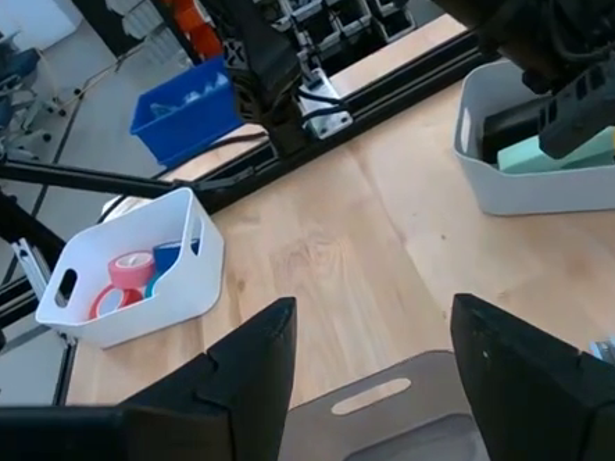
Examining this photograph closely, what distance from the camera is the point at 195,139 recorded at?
225.1cm

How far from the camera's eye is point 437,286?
39.9 centimetres

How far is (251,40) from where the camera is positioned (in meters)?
0.49

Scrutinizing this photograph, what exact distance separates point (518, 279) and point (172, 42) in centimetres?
268.3

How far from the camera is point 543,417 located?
0.217 ft

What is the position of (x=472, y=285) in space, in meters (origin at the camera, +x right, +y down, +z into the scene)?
(0.145, 0.048, 0.384)

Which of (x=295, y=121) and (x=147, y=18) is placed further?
(x=147, y=18)

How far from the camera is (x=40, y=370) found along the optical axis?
581 mm

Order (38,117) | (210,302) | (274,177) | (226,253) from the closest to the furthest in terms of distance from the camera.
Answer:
(210,302) → (226,253) → (274,177) → (38,117)

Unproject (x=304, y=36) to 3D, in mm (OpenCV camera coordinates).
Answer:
(-10, -894, 2084)

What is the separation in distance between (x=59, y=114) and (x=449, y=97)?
4.61 m

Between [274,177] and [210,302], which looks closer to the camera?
[210,302]

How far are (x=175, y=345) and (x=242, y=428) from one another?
46.8 centimetres

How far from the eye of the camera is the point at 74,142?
3.63 meters

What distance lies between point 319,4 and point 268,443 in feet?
7.23

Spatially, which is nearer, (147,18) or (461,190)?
(461,190)

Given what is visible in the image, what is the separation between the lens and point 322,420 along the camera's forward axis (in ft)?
0.99

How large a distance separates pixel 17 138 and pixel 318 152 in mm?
4299

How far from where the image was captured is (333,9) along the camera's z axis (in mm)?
2052

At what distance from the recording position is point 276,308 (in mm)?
97

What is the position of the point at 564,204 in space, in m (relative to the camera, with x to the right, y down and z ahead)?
(0.224, -0.022, 0.378)

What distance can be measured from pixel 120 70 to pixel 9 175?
4391mm

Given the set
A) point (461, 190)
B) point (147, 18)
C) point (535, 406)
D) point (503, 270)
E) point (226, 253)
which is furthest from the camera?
point (147, 18)
